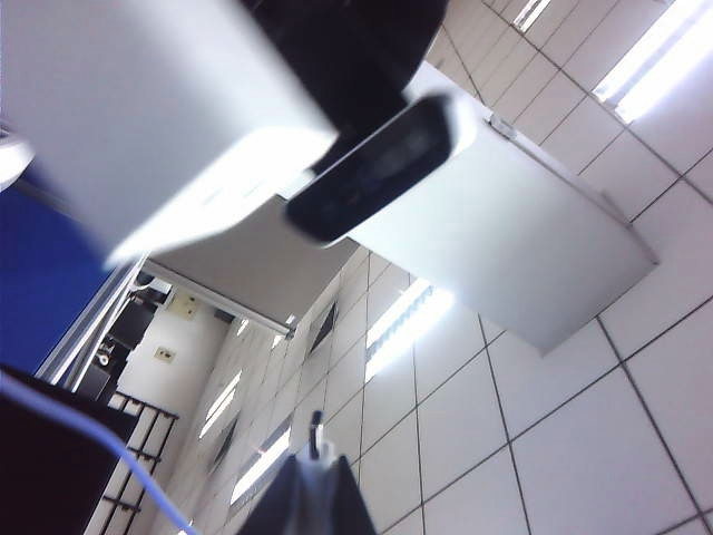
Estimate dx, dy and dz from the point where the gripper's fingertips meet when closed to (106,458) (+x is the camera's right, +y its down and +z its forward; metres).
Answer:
(-0.207, 0.125, 0.333)

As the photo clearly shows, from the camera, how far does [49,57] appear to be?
79 millimetres

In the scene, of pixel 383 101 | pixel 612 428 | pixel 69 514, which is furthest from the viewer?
pixel 612 428

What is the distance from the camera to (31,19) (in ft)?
0.25

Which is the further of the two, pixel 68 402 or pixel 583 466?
pixel 583 466

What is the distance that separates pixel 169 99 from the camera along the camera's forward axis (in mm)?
80

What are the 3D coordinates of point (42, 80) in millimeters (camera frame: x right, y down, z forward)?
(-50, -29, 80)

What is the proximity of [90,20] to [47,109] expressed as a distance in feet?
0.05

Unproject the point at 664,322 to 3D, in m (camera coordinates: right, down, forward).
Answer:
(1.304, 0.245, 2.203)

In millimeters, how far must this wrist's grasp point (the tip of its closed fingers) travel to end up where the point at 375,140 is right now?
118

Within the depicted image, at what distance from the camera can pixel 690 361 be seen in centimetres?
204.3

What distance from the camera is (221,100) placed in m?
0.08

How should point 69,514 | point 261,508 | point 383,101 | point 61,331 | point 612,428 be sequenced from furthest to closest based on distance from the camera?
point 612,428 → point 61,331 → point 69,514 → point 383,101 → point 261,508

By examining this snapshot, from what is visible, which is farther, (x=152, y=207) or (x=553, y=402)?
(x=553, y=402)

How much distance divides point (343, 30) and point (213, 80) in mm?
157

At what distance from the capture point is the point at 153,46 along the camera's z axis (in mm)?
79

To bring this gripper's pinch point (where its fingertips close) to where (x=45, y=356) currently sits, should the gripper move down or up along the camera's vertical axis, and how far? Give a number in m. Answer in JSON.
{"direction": "down", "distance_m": 0.081}

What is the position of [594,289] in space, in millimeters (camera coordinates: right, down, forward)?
(1172, 117, 2577)

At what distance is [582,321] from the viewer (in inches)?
105.71

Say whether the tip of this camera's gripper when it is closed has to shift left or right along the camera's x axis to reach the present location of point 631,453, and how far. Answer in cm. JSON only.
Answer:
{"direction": "right", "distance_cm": 110.0}

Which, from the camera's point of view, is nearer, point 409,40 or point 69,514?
point 409,40

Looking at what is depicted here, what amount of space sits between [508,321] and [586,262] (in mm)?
526

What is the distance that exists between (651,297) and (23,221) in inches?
94.67

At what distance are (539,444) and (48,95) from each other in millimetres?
2713

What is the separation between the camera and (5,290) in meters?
0.70

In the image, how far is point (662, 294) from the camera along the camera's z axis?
2.28 meters

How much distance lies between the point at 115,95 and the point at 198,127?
0.01 meters
